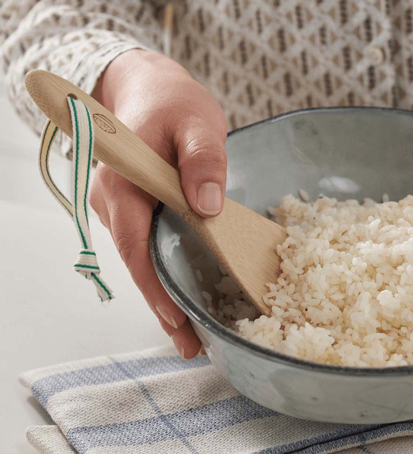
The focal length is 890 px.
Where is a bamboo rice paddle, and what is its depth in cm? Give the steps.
Position in the image: (163, 183)
Edge pixels: (29, 73), (276, 276)
Size in pixels = √((276 - 29)² + (276 - 73)²) = 320 px
Actual size ≈ 18.4 cm
Distance from the camera = focal length × actual size / size in pixels = 890 × 18.4 / 320 = 51.2 cm
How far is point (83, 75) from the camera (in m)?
0.662
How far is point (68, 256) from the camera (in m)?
0.675
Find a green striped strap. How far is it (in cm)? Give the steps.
Position in the image: (77, 187)
Edge pixels: (68, 97), (103, 301)
Size in pixels = √((103 - 68)² + (301 - 97)²) = 207 px
Actual size ≈ 11.0 cm
Distance from the camera = focal length × actual size / size in pixels = 890 × 11.0 / 207 = 47.3 cm
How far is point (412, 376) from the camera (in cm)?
42.5
